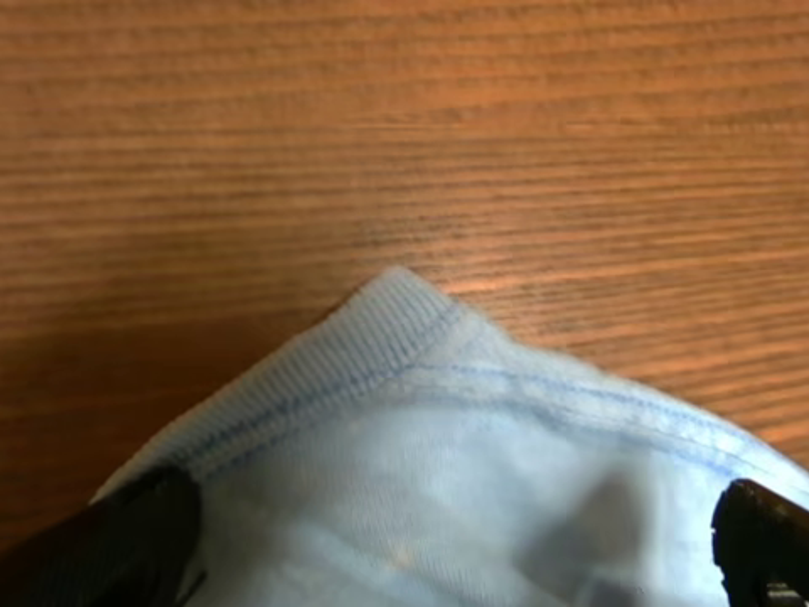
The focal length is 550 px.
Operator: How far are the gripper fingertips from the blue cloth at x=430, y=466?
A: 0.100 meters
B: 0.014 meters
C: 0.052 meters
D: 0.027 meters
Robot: B
